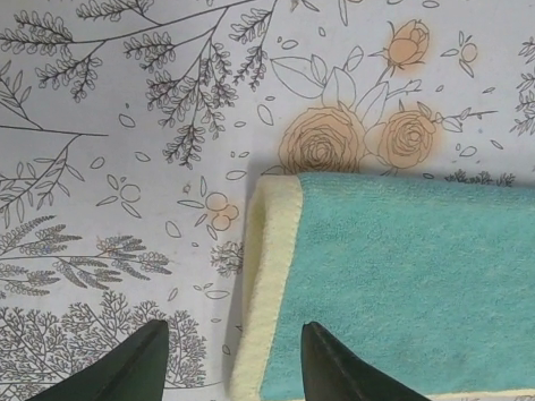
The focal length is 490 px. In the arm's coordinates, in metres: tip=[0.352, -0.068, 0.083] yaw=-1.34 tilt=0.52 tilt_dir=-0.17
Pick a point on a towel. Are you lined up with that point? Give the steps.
Towel: pixel (495, 290)
Going straight down, the gripper lands at: (198, 243)
Offset right in the picture ≈ 0.160 m
Offset up in the picture ≈ -0.038 m
Picture right, in the arm's axes = (cos(yaw), sin(yaw)) = (cos(-1.34), sin(-1.34)) = (0.229, -0.973)
Picture up, in the arm's axes = (-sin(yaw), cos(yaw)) = (0.973, 0.229)
Move = offset right × picture right + offset up × picture up = 0.160 × (0.229, -0.973) + (-0.038) × (0.973, 0.229) = (0.000, -0.164) m
Goal = tip + move = (0.352, -0.068) + (0.000, -0.164) = (0.352, -0.232) m
Distance to move = √(0.000² + (-0.164)²) = 0.164 m
Lined up (within 0.02 m)? 0.164 ≥ 0.02, so no
